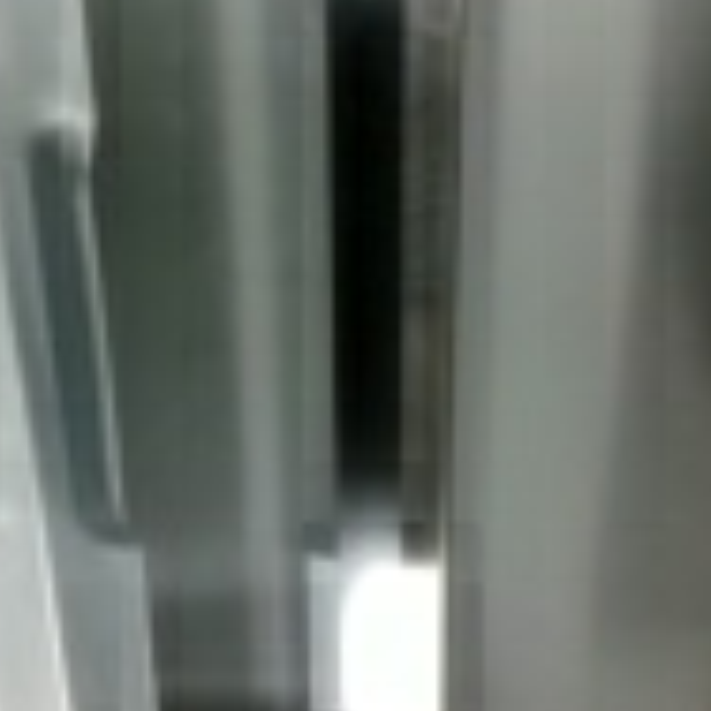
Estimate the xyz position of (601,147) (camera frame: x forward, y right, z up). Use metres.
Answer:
(0.301, 0.064, 0.054)

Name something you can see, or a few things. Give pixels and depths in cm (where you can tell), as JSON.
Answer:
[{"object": "tray", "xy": [616, 351], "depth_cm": 32.3}, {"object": "door handle", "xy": [79, 321]}]

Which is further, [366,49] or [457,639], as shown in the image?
[457,639]

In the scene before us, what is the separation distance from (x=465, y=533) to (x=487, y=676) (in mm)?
51

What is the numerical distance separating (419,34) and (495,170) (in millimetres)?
55

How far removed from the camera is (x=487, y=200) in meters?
0.306

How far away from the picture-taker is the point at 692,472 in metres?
0.337

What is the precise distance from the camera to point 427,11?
0.257m

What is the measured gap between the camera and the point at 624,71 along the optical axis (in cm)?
29.5

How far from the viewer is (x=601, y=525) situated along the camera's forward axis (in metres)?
0.345

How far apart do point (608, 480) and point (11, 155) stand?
0.193 m

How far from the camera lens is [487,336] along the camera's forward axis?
323 mm

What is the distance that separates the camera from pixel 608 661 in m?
0.360

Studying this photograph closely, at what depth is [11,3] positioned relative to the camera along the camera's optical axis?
23.6 cm

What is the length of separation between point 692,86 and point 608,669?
0.180 metres

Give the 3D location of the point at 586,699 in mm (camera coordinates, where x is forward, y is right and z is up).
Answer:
(365, 74, -111)
